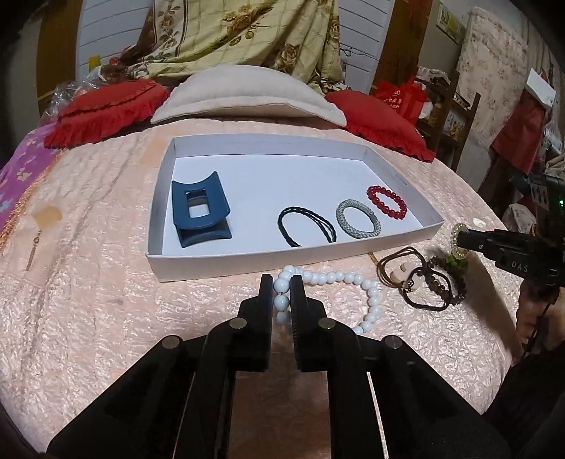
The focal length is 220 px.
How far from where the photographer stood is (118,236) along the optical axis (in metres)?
0.164

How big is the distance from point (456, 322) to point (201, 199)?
30.3 cm

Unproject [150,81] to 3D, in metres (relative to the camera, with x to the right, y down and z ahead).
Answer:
(-0.312, -0.361, 0.361)

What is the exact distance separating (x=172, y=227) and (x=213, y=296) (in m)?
0.082

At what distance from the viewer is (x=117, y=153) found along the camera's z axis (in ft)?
0.884

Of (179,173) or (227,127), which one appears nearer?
(179,173)

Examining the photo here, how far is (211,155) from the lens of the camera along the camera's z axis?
0.292 m

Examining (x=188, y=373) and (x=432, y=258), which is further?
(x=432, y=258)

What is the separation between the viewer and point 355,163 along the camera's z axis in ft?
1.195

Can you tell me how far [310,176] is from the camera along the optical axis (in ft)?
0.959

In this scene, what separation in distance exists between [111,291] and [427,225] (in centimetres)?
37.6

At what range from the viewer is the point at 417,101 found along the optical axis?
0.912m

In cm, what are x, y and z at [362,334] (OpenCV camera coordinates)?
(6.5, 8.0, 14.8)

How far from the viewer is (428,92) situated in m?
0.869

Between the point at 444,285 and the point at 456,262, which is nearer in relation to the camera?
the point at 444,285

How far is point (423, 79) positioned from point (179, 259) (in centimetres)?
151.4

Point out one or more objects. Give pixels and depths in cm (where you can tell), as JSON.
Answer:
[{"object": "white bead bracelet", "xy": [339, 279]}, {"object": "white tray", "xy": [403, 180], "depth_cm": 30.3}, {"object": "beige pillow", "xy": [247, 95], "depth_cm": 38.5}, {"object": "red bead bracelet", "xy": [387, 201]}, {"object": "dark bead bracelet", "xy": [433, 290]}, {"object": "black hair tie", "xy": [305, 226]}]

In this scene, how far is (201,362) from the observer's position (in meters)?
0.057
